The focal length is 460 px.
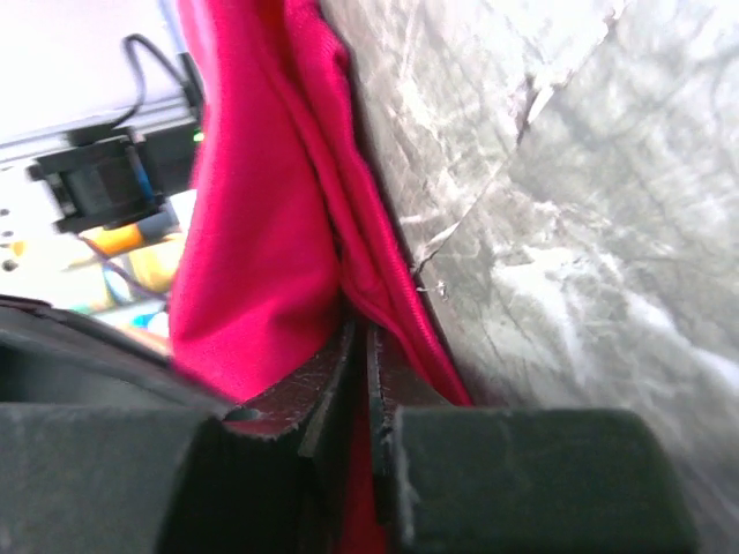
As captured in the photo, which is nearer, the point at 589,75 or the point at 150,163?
the point at 589,75

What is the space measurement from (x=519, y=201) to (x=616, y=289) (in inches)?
0.82

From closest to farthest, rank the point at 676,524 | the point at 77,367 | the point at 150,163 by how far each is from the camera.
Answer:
the point at 676,524 < the point at 77,367 < the point at 150,163

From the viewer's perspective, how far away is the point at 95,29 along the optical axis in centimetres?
59.5

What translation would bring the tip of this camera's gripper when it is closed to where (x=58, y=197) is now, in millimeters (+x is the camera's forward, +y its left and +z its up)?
(226, 262, 83)

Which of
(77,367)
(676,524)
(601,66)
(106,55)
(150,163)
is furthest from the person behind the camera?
(106,55)

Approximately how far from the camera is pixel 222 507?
1.67 inches

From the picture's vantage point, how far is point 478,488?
0.030m

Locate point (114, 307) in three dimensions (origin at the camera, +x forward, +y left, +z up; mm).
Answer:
(2196, 1287, -161)

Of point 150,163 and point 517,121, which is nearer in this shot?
point 517,121

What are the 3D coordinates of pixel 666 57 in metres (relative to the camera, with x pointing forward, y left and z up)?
(0.045, -0.029, 0.022)

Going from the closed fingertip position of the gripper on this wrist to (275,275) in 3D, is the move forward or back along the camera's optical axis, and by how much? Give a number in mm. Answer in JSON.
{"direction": "back", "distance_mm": 31}

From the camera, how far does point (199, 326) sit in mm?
113

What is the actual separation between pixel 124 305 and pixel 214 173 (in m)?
2.431

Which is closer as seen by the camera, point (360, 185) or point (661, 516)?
point (661, 516)

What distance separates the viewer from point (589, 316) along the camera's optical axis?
0.068m

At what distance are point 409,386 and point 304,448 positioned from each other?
3.1cm

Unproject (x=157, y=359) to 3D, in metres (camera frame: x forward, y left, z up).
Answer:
(0.118, 0.058, -0.022)

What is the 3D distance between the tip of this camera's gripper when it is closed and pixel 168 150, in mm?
361

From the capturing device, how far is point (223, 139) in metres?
0.107

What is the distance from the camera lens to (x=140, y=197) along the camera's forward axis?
0.413 m

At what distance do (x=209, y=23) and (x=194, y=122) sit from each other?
0.375 meters

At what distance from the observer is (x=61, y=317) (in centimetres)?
13.0

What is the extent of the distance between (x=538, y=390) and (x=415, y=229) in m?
0.048

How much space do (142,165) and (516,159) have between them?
1.413 ft

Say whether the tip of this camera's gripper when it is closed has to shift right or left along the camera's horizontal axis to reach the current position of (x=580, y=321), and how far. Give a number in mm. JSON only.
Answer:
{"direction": "right", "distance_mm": 37}

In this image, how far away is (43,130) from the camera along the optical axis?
675 millimetres
